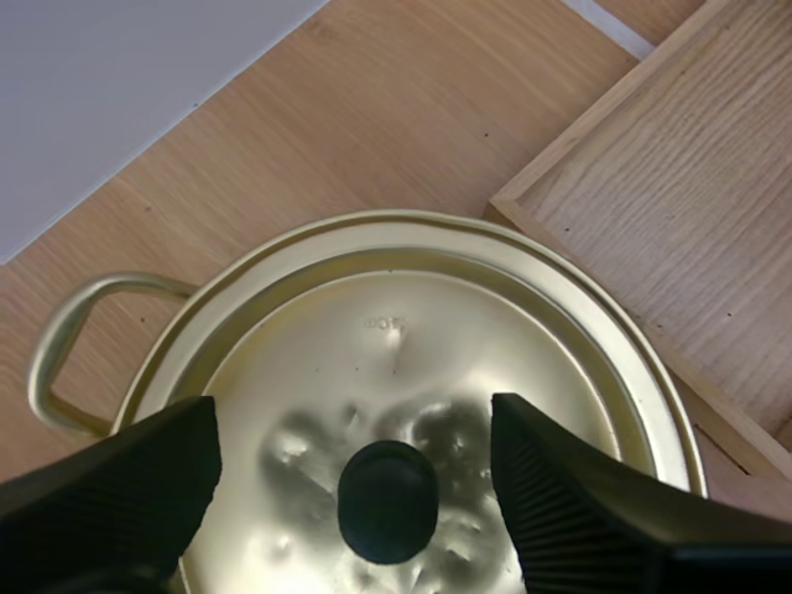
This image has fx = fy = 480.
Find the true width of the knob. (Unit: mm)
23 millimeters
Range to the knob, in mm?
109 millimeters
